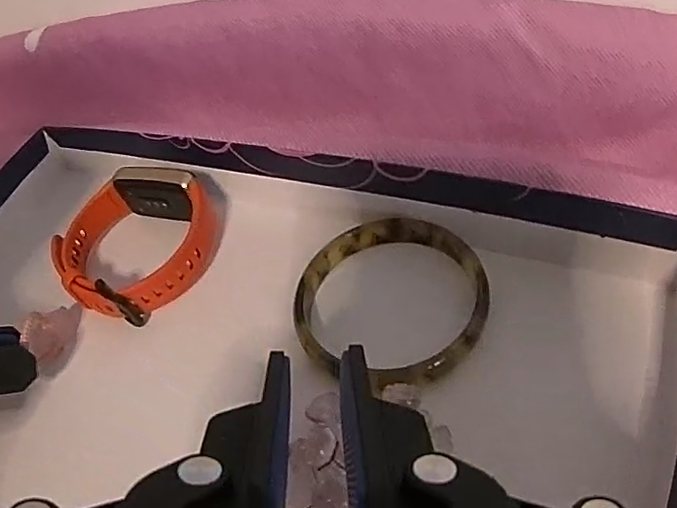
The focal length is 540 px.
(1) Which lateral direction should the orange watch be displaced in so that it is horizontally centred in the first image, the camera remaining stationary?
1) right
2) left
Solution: 1)
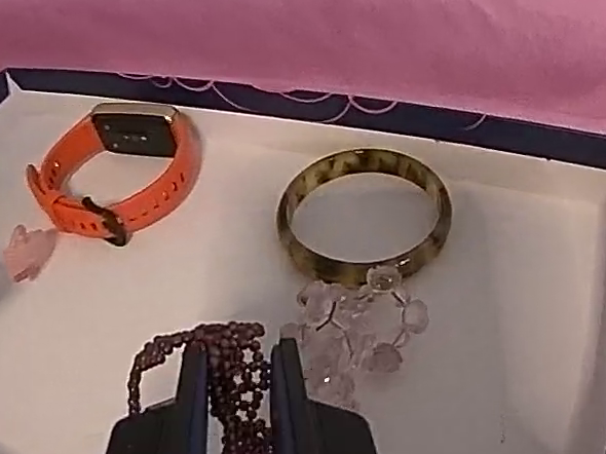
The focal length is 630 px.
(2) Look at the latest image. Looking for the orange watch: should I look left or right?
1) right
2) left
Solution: 2)
